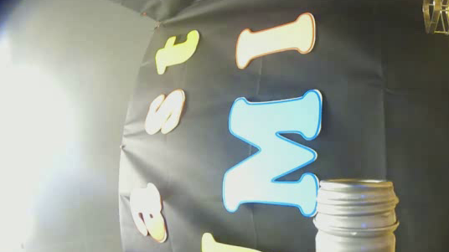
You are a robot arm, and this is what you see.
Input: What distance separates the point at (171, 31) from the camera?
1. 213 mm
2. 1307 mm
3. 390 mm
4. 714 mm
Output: 2
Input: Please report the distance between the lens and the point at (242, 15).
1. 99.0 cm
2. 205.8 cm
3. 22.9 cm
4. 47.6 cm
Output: 1
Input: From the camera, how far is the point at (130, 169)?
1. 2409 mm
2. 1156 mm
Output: 2
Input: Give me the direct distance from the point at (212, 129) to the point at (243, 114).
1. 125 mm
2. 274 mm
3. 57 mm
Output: 1
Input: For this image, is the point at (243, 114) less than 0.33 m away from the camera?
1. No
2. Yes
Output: 1
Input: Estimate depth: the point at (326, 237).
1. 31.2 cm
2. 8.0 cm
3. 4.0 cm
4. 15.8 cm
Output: 2
